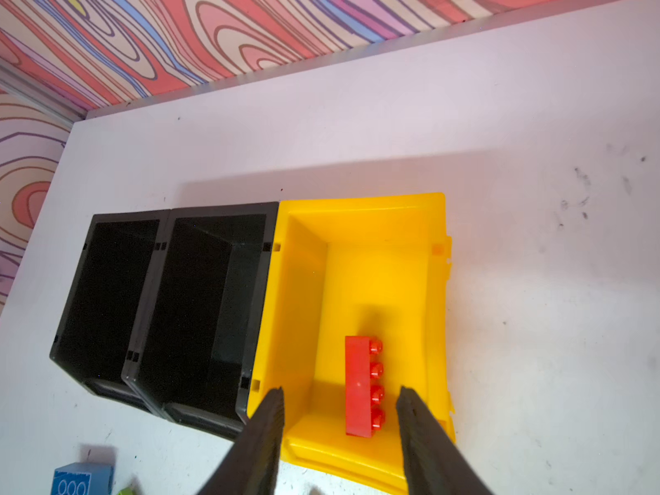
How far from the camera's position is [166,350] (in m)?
0.259

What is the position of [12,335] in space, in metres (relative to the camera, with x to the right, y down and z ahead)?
(-0.517, 0.134, 0.464)

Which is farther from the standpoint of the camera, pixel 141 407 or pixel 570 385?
pixel 141 407

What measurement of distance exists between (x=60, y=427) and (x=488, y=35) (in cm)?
66.1

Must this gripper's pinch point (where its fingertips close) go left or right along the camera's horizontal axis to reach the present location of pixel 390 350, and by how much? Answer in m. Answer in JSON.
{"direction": "right", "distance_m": 0.049}

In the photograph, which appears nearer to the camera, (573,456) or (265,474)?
(265,474)

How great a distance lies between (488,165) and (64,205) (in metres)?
0.669

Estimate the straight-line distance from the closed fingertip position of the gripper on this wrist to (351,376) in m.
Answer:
0.120

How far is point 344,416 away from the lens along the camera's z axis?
230 mm

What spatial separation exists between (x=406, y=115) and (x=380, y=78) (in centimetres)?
6.1

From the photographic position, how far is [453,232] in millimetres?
238

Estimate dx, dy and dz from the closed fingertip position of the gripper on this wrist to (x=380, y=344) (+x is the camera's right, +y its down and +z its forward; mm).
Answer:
(39, 22, 125)

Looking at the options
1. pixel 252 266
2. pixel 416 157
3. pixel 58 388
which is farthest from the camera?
pixel 58 388

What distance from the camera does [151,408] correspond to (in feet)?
0.844

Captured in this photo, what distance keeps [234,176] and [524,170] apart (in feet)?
1.034

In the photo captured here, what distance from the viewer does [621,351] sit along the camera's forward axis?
179 mm

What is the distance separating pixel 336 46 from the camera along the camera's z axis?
36.5cm

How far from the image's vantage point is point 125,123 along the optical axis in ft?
1.634

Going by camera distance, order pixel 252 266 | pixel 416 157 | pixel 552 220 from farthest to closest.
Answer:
pixel 252 266
pixel 416 157
pixel 552 220

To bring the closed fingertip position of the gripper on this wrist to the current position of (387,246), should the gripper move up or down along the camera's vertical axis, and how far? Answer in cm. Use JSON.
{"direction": "up", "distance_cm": 5.1}

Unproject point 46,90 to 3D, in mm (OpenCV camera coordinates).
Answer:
(-551, -288, 552)

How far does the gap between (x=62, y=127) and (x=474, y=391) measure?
85.0cm

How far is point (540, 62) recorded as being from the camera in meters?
0.247

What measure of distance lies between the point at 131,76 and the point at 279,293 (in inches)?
20.43

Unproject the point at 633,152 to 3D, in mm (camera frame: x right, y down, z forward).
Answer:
(228, -67, 203)

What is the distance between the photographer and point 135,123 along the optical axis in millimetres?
483

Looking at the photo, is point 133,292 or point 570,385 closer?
point 570,385
